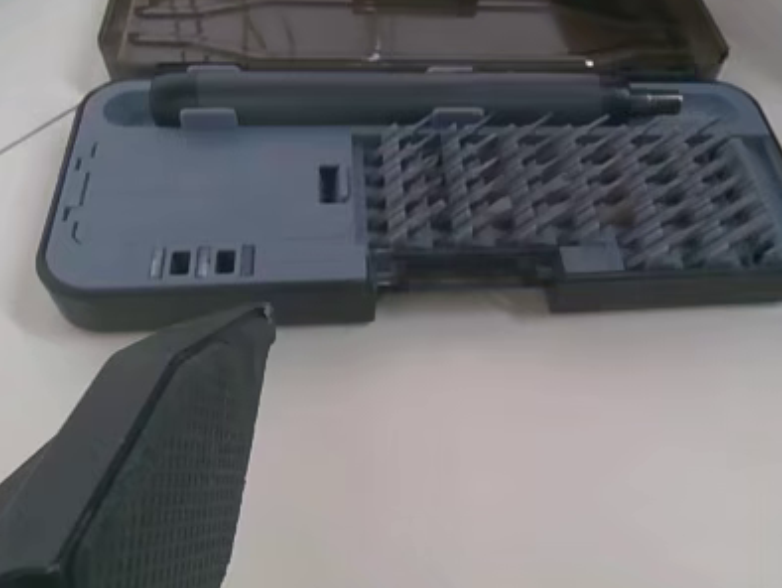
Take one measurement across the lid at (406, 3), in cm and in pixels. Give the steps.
Real size ~ 21.4 cm
Endpoints: (110, 2), (703, 4)
Size in pixels = sqrt((703 - 110)**2 + (4 - 2)**2) = 593 px
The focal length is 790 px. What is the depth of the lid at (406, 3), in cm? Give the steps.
Distance = focal length * real size / size in pixels = 790 * 21.4 / 593 = 28.5 cm
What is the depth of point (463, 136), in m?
0.220
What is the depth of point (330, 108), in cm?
22.7
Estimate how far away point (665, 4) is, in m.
0.304
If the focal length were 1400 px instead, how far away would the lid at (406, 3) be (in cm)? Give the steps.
Distance = focal length * real size / size in pixels = 1400 * 21.4 / 593 = 50.5 cm
